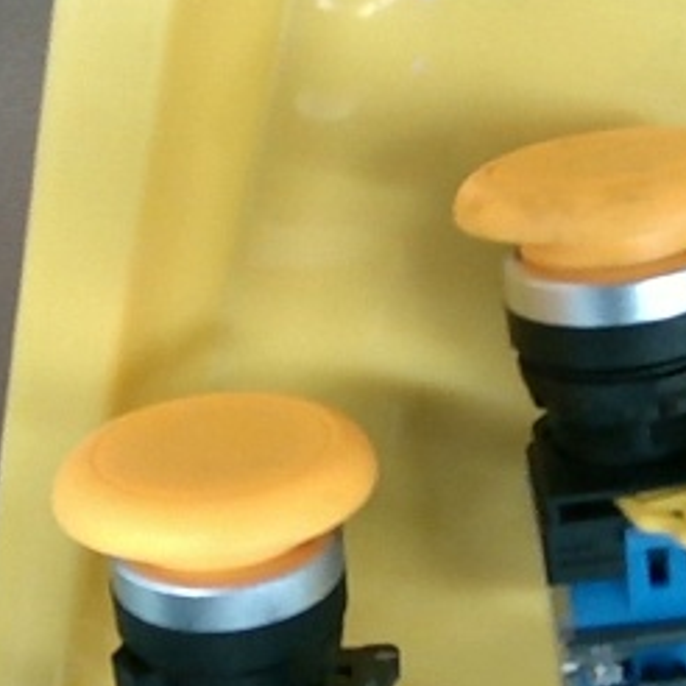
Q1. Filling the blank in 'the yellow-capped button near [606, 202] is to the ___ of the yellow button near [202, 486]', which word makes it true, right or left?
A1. right

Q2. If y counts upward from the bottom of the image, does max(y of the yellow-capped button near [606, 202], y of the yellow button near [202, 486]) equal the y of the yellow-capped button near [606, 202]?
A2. yes

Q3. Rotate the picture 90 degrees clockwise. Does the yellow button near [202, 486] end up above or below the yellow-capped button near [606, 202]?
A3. above

